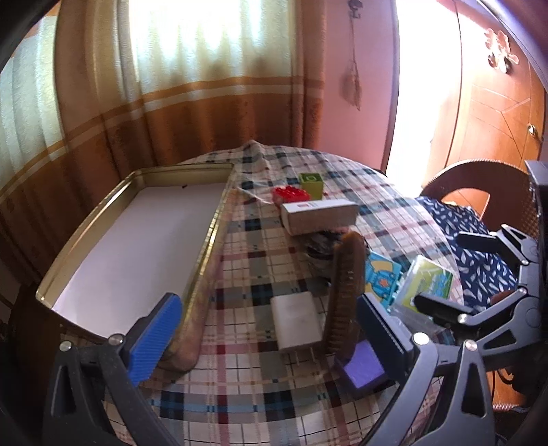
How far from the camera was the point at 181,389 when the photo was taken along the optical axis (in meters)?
0.12

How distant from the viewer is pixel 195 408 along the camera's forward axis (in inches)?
4.31

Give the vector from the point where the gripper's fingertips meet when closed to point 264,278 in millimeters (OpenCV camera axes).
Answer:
(-3, 10, 83)

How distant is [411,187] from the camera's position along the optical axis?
1357mm

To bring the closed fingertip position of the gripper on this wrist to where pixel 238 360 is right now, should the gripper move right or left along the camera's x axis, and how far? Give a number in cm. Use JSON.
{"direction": "left", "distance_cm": 2.3}

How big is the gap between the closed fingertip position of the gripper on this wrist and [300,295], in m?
0.05

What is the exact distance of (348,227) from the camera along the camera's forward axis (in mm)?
263

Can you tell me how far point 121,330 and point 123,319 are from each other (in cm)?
1.2

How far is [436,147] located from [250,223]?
1828 millimetres

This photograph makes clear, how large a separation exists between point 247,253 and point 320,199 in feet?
0.43

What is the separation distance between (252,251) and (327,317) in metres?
0.12

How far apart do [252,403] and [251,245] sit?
172 millimetres

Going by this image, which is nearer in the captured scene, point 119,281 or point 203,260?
point 203,260

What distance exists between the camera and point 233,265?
0.742ft

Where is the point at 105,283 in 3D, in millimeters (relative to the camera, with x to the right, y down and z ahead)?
(-190, 57, 187)

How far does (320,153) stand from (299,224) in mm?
302

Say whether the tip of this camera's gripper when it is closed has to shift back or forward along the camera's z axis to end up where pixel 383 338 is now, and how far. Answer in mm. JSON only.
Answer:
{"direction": "back", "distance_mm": 58}

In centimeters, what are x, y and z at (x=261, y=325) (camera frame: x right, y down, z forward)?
(-0.5, 7.9, 17.3)

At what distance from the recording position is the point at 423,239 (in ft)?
0.74

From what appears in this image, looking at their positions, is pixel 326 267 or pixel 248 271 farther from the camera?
pixel 248 271

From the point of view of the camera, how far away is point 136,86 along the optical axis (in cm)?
45.2

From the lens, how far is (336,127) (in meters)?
0.82

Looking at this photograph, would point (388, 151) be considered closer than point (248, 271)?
No

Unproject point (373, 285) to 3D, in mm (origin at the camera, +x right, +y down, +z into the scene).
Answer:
(91, 44, 162)

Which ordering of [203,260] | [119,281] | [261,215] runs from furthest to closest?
1. [261,215]
2. [119,281]
3. [203,260]

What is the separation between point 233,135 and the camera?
26.14 inches

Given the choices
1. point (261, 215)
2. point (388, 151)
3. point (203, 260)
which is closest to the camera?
point (203, 260)
